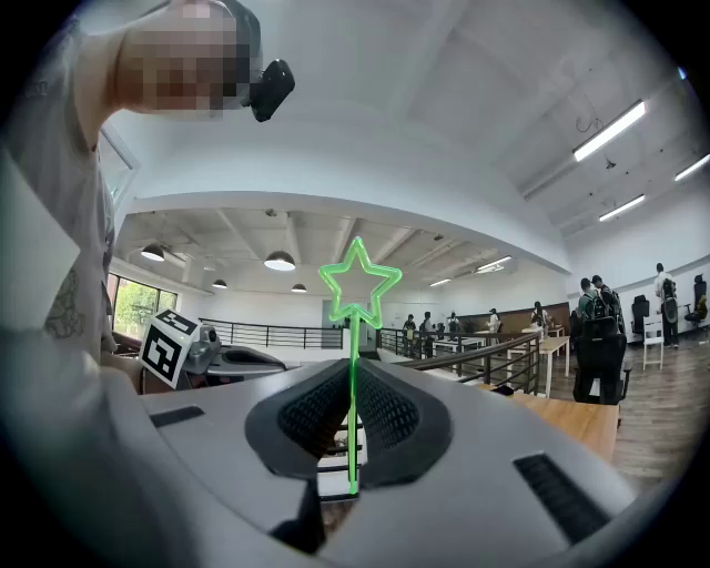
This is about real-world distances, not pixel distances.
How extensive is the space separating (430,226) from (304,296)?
5463 millimetres

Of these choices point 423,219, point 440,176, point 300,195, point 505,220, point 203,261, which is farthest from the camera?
point 203,261

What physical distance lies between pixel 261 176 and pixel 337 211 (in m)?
0.65

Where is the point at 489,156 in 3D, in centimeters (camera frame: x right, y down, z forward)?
(198.9, -184.7, 174.8)

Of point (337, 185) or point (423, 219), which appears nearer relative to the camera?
point (337, 185)

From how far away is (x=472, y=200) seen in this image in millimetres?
1559

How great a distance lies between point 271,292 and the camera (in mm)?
5830

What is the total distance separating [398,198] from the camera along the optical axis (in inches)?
49.81

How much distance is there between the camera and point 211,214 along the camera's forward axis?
3.12 metres

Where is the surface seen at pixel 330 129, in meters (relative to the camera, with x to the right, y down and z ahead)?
(-0.243, -1.397, 1.220)

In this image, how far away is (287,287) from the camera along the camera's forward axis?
598.5 centimetres

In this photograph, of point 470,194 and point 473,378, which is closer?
point 473,378

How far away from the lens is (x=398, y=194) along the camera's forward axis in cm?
127.5

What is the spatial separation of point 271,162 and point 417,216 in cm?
126.2

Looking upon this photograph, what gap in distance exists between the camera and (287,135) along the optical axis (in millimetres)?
1107

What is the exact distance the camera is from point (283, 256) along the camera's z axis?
248.9cm

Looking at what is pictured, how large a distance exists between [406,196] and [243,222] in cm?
405.7
